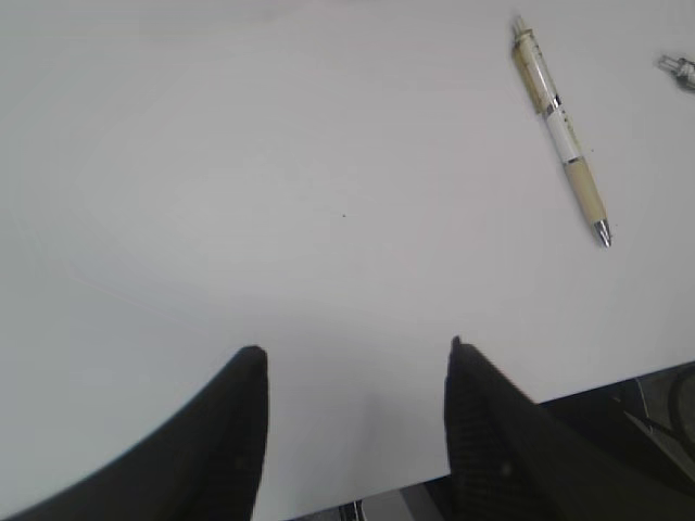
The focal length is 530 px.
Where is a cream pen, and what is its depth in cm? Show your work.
Location: (559, 124)
Edges: (513, 23), (606, 247)
Size in the image = sqrt((606 - 513)**2 + (247 - 23)**2) = 243 px
True size ~ 14.7 cm
Depth = focal length * true size / size in the image = 530 * 14.7 / 243 = 32.1 cm
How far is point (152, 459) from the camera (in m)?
0.075
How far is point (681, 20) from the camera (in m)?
0.342
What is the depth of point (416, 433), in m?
0.305
